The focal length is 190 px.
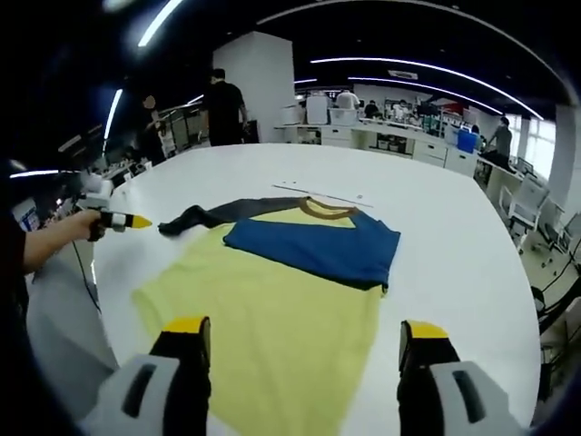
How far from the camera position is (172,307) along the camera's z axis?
0.750 ft

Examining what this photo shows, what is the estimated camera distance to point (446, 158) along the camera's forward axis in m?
1.564

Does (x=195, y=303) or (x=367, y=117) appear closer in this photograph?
(x=195, y=303)

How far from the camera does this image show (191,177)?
75.7cm

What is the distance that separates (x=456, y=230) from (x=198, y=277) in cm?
54.2

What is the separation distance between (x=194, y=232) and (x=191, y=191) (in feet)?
1.020

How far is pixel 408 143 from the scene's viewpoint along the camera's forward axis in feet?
11.804

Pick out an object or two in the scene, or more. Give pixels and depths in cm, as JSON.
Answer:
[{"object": "white table", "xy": [436, 218], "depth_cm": 38.1}, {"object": "thin pale strip", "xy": [311, 193], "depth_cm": 51.0}, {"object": "collar", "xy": [327, 209], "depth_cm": 42.6}, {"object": "yellow shirt", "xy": [272, 304], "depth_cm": 24.0}]

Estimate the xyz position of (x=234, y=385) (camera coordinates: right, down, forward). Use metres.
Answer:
(-0.071, 0.165, 0.148)

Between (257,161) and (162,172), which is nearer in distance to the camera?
(257,161)

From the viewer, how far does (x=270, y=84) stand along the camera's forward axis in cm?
239.4

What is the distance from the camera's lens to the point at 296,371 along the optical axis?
16.5 centimetres

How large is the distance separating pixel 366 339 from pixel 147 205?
0.801 meters

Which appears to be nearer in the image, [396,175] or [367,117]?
[396,175]

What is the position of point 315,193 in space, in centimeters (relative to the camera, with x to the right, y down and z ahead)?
(3.9, -10.2, 50.1)

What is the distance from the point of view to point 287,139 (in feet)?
9.593

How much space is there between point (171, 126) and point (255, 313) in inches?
251.15

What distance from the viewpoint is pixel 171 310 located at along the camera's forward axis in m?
0.224
